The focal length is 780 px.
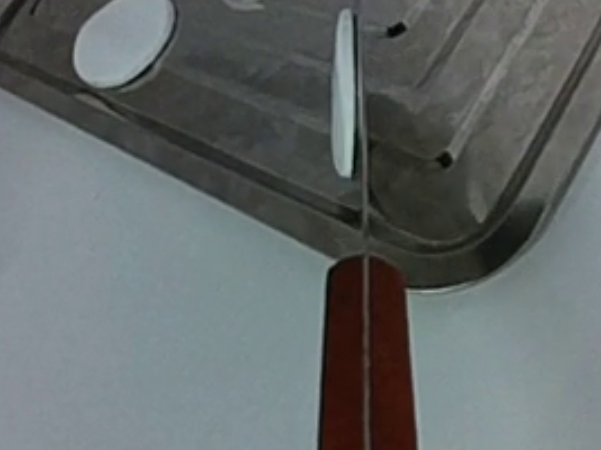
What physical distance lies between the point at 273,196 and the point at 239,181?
17 millimetres

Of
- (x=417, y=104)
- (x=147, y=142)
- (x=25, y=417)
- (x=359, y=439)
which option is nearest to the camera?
(x=359, y=439)

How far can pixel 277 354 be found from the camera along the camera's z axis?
0.256 meters

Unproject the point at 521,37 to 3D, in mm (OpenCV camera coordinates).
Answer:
(77, -68, 264)

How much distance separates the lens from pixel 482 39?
0.886 ft

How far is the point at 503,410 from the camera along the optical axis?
217mm

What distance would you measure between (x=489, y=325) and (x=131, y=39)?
0.215 metres

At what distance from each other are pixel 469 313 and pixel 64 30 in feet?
0.854

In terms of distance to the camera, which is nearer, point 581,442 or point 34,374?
point 581,442

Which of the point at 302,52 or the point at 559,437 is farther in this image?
the point at 302,52

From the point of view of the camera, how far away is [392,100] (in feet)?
0.905

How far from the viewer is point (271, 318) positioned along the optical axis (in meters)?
0.262

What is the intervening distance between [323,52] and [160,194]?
3.33 inches

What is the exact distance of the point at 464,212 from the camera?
0.244m

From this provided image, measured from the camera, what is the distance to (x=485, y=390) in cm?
22.1

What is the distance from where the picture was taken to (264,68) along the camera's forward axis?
308 millimetres

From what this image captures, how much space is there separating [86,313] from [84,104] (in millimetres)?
101

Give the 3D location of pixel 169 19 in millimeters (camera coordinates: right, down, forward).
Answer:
(-60, -93, 343)

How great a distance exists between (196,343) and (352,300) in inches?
6.00

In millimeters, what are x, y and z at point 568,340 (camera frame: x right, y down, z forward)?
(78, 34, 216)

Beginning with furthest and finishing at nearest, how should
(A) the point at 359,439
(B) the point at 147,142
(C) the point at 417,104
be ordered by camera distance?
(B) the point at 147,142
(C) the point at 417,104
(A) the point at 359,439

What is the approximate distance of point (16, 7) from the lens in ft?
1.343

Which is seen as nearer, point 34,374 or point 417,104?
point 417,104
